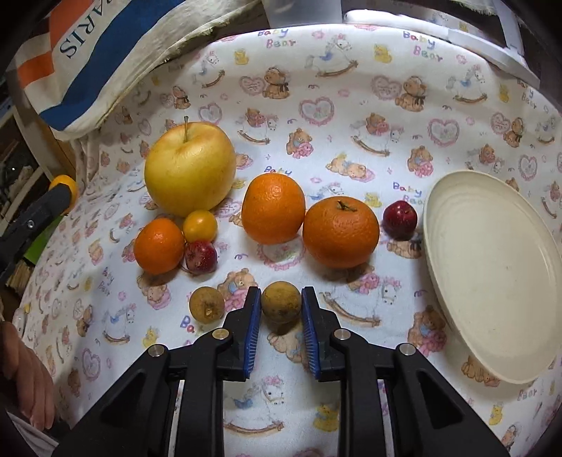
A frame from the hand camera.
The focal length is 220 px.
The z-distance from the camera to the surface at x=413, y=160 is 18.3 centimetres.
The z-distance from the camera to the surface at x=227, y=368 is 6.5 centimetres.
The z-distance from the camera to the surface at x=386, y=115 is 16.4 centimetres.
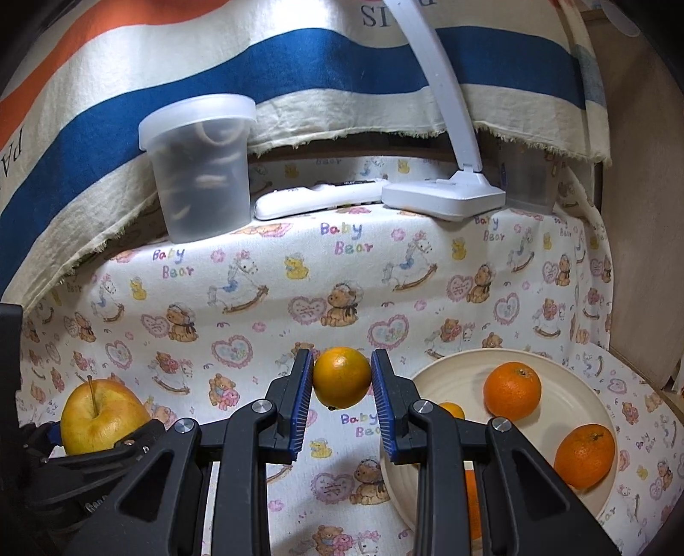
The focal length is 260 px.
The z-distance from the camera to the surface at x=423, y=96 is 20.9 centimetres.
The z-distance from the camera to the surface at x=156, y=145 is 13.7 centimetres.
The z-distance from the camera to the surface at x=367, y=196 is 23.5 centimetres.
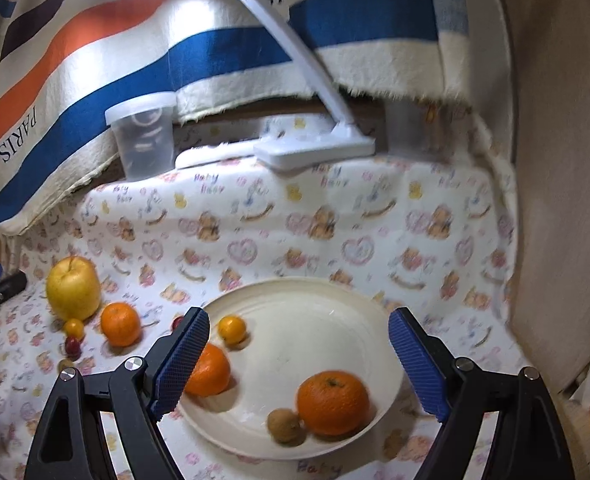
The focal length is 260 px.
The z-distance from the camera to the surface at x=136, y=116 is 24.8 centimetres.
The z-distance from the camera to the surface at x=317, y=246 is 28.8 centimetres.
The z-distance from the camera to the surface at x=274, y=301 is 27.6 centimetres.
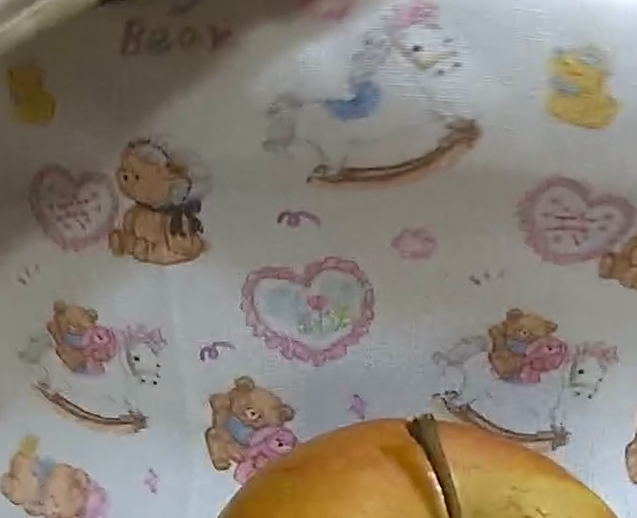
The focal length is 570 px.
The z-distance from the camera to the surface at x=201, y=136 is 13.4 centimetres.
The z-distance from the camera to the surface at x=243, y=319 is 15.9 centimetres.
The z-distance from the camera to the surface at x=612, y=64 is 11.0 centimetres.
